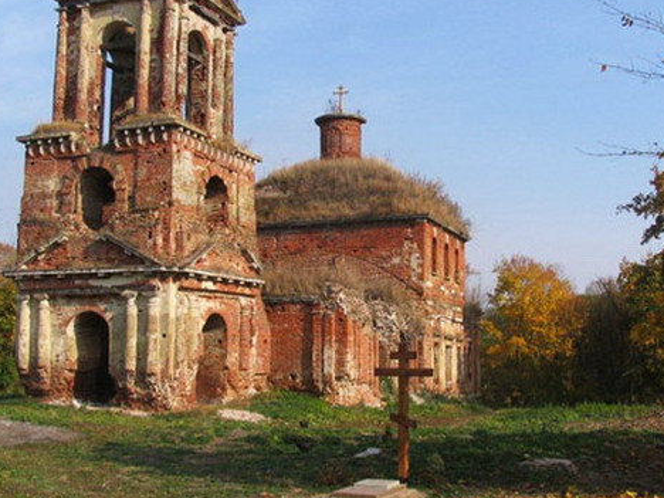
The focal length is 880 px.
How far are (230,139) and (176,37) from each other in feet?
10.3

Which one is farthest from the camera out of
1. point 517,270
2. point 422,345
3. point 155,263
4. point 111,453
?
point 517,270

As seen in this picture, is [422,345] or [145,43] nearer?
[145,43]

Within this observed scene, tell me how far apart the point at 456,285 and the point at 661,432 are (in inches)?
674

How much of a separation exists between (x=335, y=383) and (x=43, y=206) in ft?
29.3

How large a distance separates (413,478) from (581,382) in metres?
25.6

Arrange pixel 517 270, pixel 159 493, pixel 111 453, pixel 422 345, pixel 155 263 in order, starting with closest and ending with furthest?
pixel 159 493 < pixel 111 453 < pixel 155 263 < pixel 422 345 < pixel 517 270

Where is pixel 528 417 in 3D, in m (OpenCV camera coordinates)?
(5.04, 4.33, 22.22)

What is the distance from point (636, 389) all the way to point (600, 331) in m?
3.17

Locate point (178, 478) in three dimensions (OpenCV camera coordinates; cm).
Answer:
(-210, 314, 1202)

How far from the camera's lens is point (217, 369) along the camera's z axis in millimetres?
22899

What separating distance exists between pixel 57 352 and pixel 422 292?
41.2 ft

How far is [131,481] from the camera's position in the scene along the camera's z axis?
11827 mm

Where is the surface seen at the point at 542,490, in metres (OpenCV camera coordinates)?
(2.62, 3.00, 10.75)

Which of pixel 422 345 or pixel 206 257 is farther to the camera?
pixel 422 345

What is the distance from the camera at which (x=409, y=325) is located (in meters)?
27.5

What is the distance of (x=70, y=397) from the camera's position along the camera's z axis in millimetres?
21846

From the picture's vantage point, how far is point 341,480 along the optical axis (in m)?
11.6

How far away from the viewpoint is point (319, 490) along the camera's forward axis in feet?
36.5

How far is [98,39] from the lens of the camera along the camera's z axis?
23.2 metres

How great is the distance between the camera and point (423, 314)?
29.2 m

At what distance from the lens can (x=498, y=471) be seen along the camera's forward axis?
1209 cm

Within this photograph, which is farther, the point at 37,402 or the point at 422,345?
the point at 422,345
